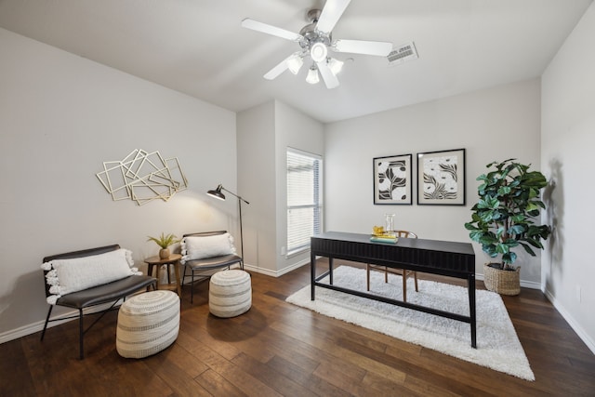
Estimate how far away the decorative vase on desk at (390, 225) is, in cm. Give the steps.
Edges: (389, 213), (389, 234)
Actual size ≈ 22.5 cm
Apparent size = 234 - 213 = 21 px
Focal length ≈ 230 px
Distance = focal length * actual size / apparent size = 230 * 22.5 / 21 = 246.4 cm
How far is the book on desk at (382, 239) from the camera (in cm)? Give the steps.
Edges: (370, 237), (398, 240)
Actual size ≈ 28.9 cm
Apparent size = sqrt((398 - 370)^2 + (240 - 237)^2) = 28 px
Distance = focal length * actual size / apparent size = 230 * 28.9 / 28 = 237.4 cm
